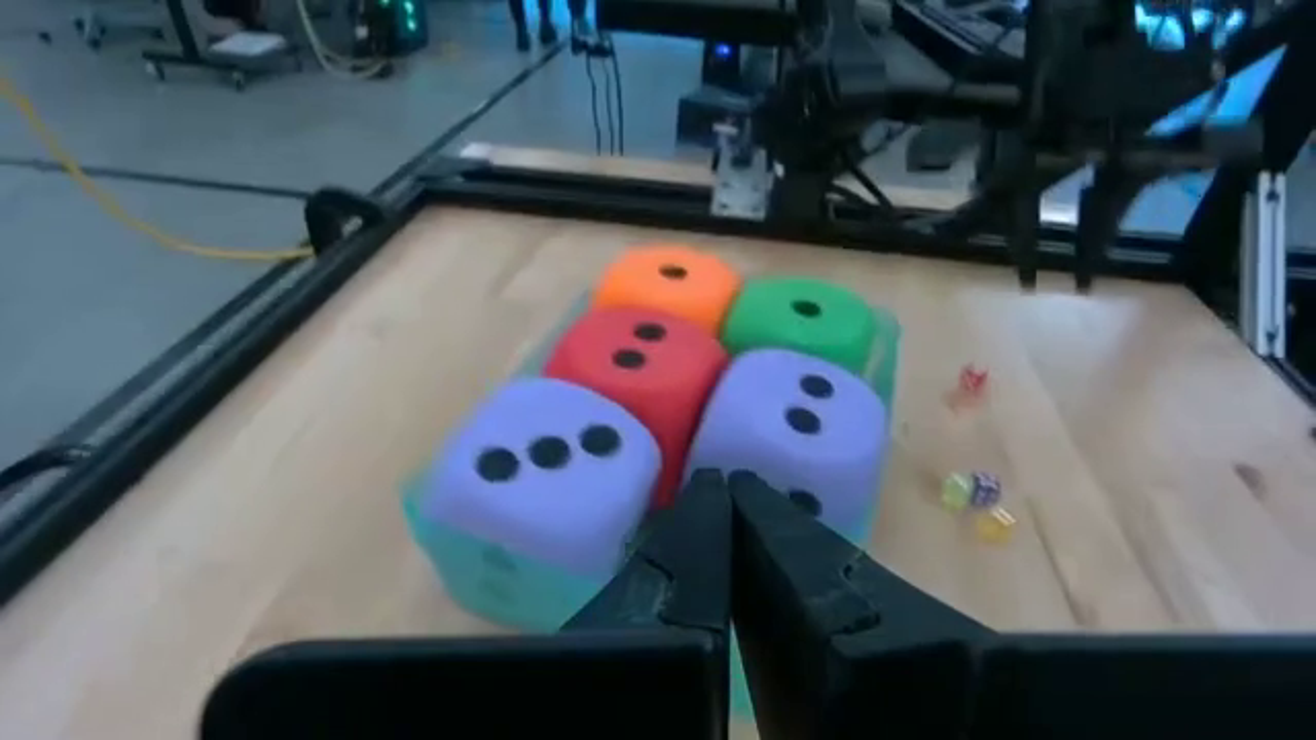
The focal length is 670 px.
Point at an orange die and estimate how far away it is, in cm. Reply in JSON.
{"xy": [669, 278], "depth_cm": 39.6}
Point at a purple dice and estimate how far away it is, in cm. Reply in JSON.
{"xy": [541, 479], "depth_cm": 26.4}
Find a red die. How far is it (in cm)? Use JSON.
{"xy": [646, 358], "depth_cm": 32.2}
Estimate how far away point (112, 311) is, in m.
1.902
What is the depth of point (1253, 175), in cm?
54.1
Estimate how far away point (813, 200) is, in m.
0.615
